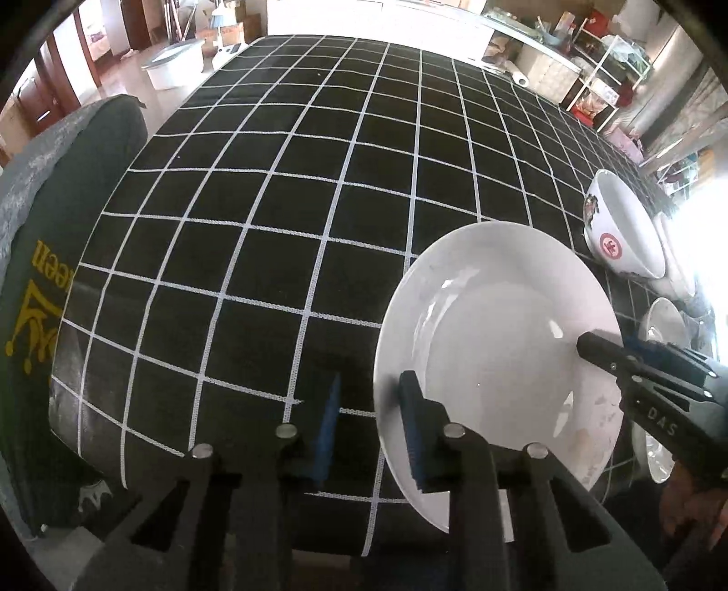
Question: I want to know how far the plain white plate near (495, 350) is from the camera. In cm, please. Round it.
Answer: 13 cm.

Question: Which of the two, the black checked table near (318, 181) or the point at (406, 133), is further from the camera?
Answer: The point at (406, 133).

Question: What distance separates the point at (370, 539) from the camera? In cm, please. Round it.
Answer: 10 cm.

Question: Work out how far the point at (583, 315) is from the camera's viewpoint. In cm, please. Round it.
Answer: 13 cm.

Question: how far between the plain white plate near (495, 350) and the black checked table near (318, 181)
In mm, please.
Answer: 138 mm.

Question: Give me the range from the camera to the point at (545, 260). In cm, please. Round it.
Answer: 13 cm.

